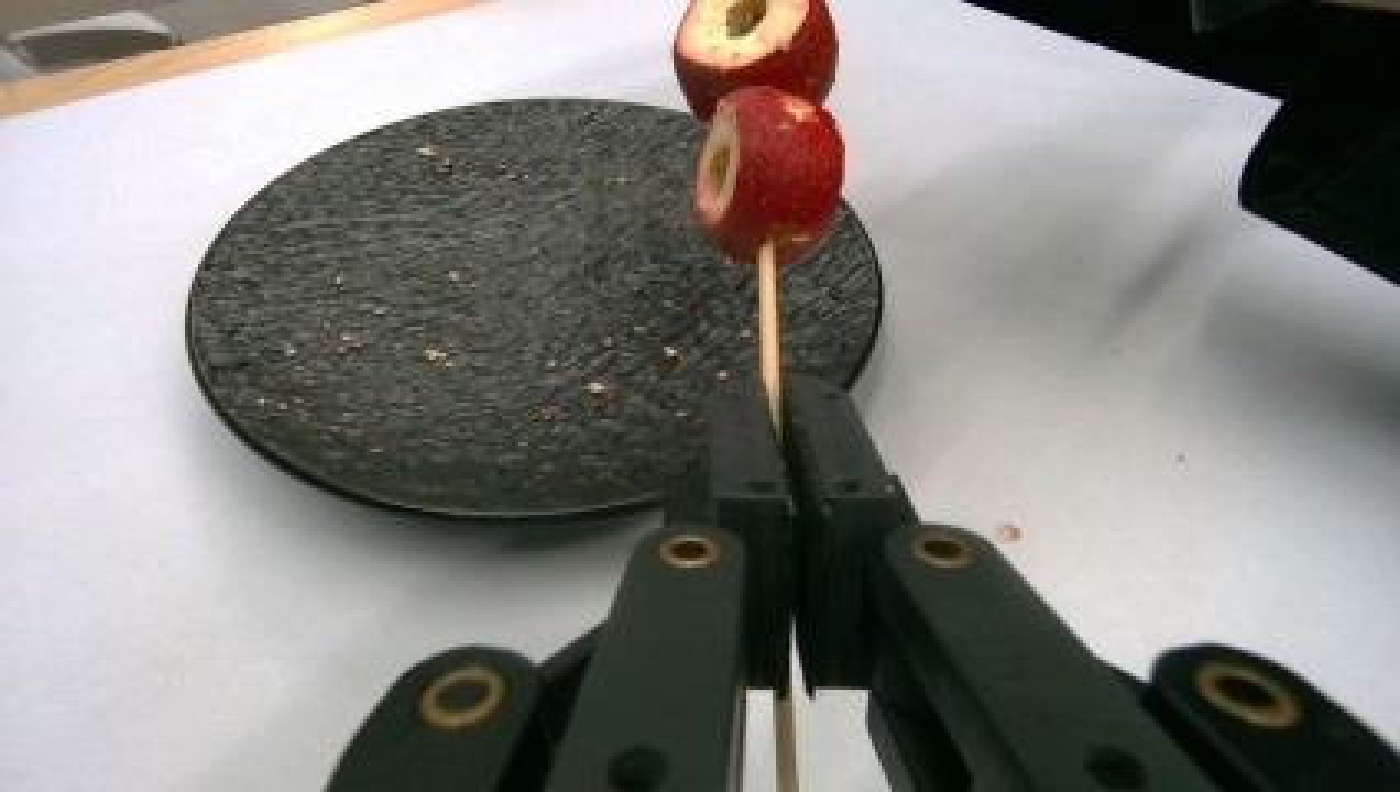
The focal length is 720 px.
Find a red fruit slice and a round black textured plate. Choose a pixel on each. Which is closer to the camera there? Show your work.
Red fruit slice: at (751, 41), depth ≈ 13.3 cm
Round black textured plate: at (473, 321), depth ≈ 22.2 cm
Depths: 13.3 < 22.2
Answer: red fruit slice
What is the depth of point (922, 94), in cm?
38.2
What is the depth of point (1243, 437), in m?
0.221
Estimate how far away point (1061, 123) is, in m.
0.366
